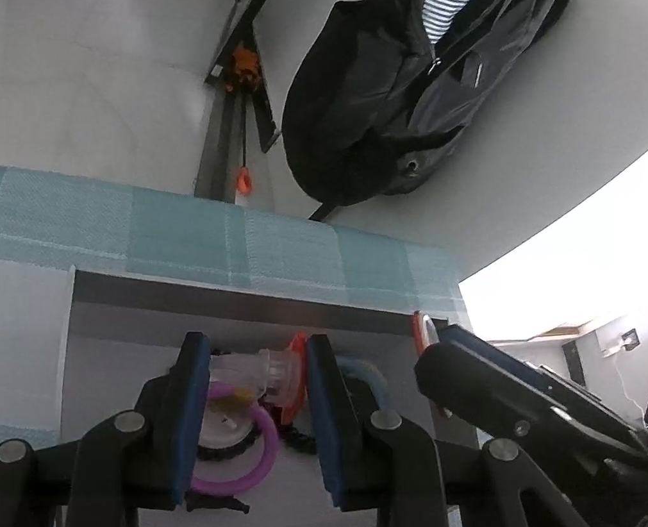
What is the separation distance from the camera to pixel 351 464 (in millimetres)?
71

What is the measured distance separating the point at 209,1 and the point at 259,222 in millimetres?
1477

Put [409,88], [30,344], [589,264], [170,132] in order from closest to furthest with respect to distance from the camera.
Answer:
1. [30,344]
2. [409,88]
3. [589,264]
4. [170,132]

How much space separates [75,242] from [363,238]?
20.3cm

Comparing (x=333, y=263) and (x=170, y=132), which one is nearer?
(x=333, y=263)

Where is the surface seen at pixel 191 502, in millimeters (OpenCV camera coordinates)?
(-49, 98, 132)

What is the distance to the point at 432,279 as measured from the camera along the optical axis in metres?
0.331

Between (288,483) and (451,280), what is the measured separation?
0.239 meters

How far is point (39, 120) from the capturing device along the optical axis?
609mm

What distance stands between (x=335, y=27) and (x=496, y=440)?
54.6 centimetres

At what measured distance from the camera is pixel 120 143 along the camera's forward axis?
0.711m

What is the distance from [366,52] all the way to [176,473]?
449 mm

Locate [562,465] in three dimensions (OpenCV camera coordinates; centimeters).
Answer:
(6.8, 5.4, 8.3)

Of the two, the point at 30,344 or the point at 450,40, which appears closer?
the point at 30,344

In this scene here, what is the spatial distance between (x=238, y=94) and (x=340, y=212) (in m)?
0.522

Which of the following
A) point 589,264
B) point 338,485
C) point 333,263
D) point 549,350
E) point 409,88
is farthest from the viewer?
point 549,350

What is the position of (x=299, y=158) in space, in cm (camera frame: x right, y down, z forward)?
(-3.2, -14.4, 52.8)

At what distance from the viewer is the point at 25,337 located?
129 mm

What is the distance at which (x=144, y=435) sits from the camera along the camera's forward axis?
0.228 ft

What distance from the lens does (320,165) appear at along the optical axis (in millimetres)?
512

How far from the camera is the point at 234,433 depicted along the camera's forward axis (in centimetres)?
15.9

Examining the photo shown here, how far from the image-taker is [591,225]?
1.380ft

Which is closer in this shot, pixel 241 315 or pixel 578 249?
pixel 241 315
